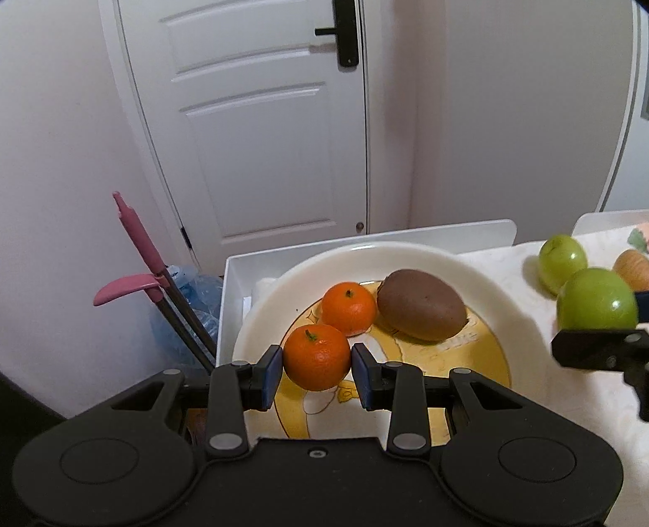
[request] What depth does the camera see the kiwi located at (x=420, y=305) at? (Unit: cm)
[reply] The z-distance from the camera to the kiwi located at (x=420, y=305) is 18.3 centimetres.
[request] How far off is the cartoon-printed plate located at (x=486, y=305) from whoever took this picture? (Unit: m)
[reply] Relative to the camera, the cartoon-printed plate located at (x=486, y=305) sits at a depth of 0.199 metres.
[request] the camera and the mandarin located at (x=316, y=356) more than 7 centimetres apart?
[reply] yes
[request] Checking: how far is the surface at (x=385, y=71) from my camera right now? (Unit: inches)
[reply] Measured from the camera, the surface at (x=385, y=71) is 32.9 inches away.
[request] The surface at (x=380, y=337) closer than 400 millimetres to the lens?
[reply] yes
